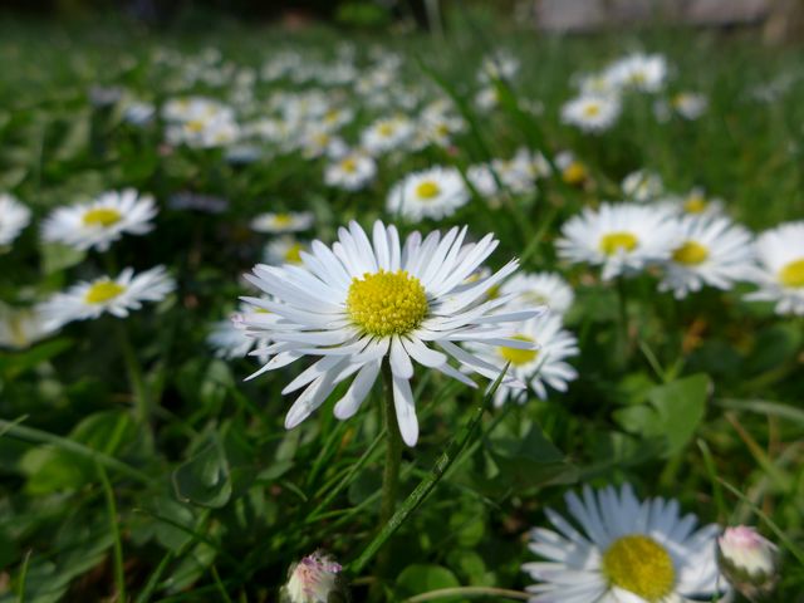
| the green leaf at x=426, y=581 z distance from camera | 0.096 m |
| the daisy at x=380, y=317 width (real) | 0.026 m |
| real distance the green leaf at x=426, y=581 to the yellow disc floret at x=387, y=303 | 0.028 m |
